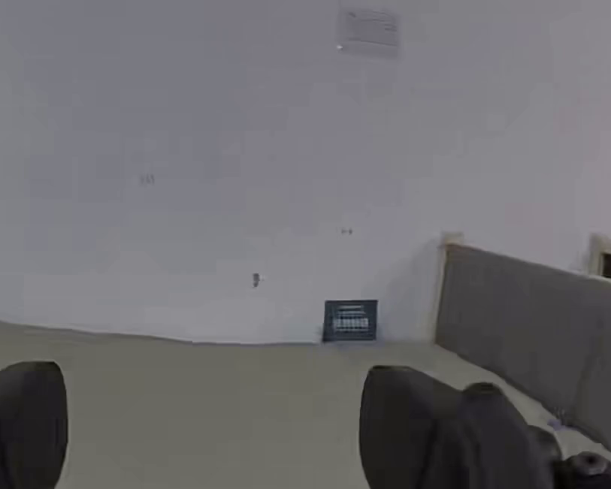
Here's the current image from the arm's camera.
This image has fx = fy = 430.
Please determine how far apart pixel x=494, y=64 and pixel x=156, y=315 are.
A) 1.4 m
B) 0.9 m
A
Let me know the depth of pixel x=240, y=251.
A) 5.8 m
B) 1.3 m
C) 2.7 m
B
Depth of pixel x=419, y=321 from the viewer?
A) 1.4 m
B) 3.4 m
C) 2.2 m
A
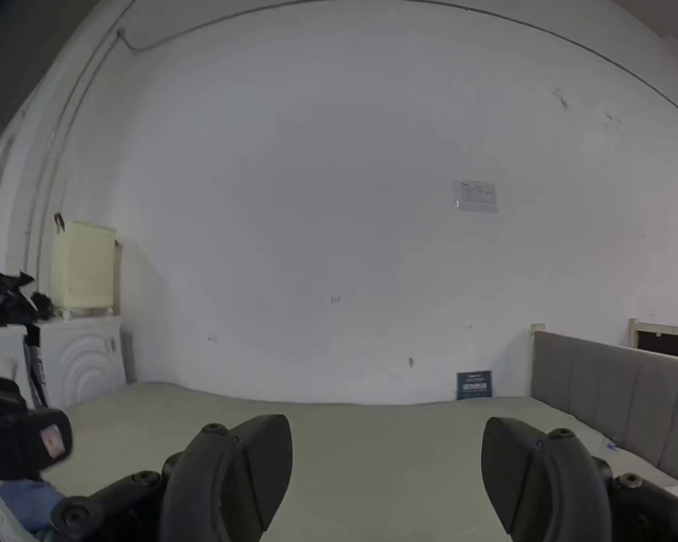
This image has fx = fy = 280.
Please determine how far apart pixel x=402, y=447 and pixel x=467, y=225 are.
A) 0.1 m
B) 1.0 m
C) 0.3 m
D) 0.5 m
B
Let me know the depth of pixel x=402, y=447.
A) 0.7 m
B) 1.1 m
C) 1.7 m
A
Depth of pixel x=373, y=469 from the viewer?
A) 0.6 m
B) 0.3 m
A
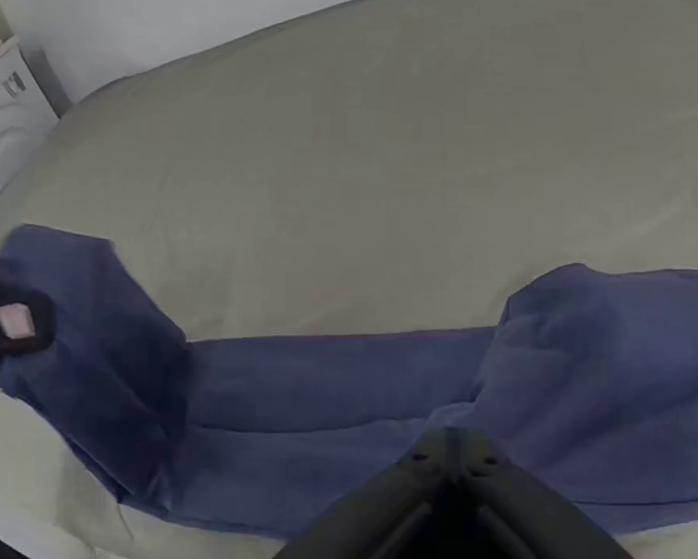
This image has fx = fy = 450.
Please determine how far apart pixel x=331, y=242 and pixel x=675, y=427 are.
A) 0.2 m
B) 0.7 m
C) 0.3 m
D) 1.4 m
C
Let me know the depth of pixel x=270, y=240.
A) 0.5 m
B) 0.9 m
A
Depth of pixel x=500, y=106 from the viewer?
A) 1.7 m
B) 0.9 m
C) 0.2 m
D) 0.5 m
D
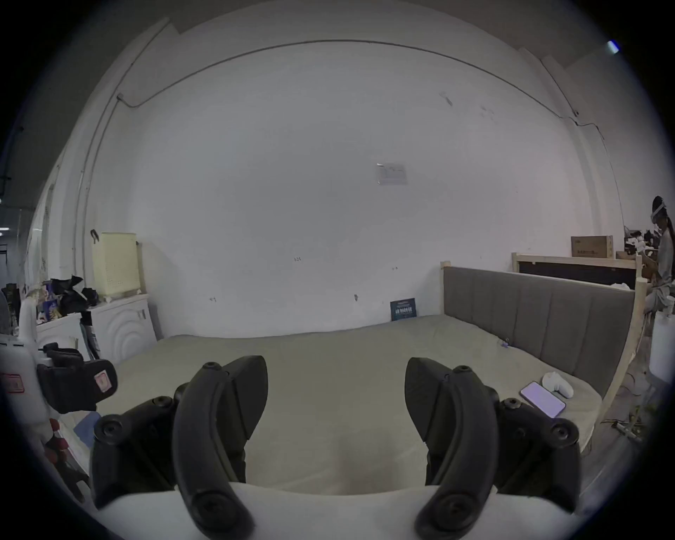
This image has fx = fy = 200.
Please determine how far apart pixel x=423, y=216 and pixel x=398, y=137 are.
A) 0.2 m
B) 0.4 m
C) 0.3 m
D) 0.6 m
D
Let me know the depth of pixel x=398, y=137.
A) 0.1 m
B) 1.2 m
C) 0.6 m
D) 0.3 m
B
Depth of pixel x=193, y=261 from the viewer?
A) 0.8 m
B) 1.2 m
B
